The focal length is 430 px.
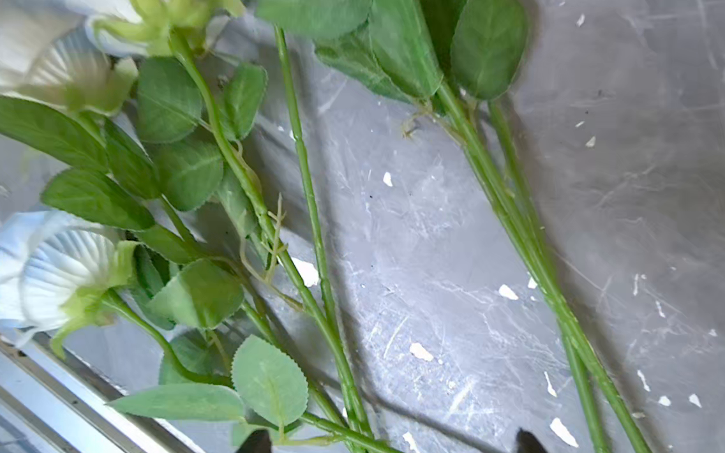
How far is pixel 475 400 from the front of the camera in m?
0.23

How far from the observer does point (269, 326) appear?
24.3 centimetres

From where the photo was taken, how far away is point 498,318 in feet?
0.71

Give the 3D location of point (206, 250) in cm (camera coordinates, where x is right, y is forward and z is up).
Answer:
(-8.9, 25.3, -1.2)

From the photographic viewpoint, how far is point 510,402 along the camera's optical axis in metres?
0.22

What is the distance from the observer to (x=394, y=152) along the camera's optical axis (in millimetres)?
222

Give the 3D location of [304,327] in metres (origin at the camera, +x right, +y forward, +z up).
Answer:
(-0.032, 0.244, -0.052)

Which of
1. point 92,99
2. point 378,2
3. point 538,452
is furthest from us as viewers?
point 92,99

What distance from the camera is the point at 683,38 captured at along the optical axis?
7.19 inches

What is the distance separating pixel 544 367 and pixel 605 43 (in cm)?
14.9

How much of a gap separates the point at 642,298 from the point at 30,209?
35.6 cm

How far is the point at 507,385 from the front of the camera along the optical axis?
0.721 feet

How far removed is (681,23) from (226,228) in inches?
9.65

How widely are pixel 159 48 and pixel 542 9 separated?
18.7 cm

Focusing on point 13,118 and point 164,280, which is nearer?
point 13,118

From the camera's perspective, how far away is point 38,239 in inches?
8.52

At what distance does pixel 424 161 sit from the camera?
21.8 cm

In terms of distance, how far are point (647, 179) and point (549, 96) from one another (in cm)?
5.8

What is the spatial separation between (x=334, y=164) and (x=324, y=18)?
7.0 centimetres

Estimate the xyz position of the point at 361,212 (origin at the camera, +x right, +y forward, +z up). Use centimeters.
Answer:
(0.0, 23.0, 0.7)

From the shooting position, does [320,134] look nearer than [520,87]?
No

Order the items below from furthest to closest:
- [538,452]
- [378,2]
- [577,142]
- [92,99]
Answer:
[92,99] → [577,142] → [378,2] → [538,452]

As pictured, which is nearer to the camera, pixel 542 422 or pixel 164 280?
pixel 542 422
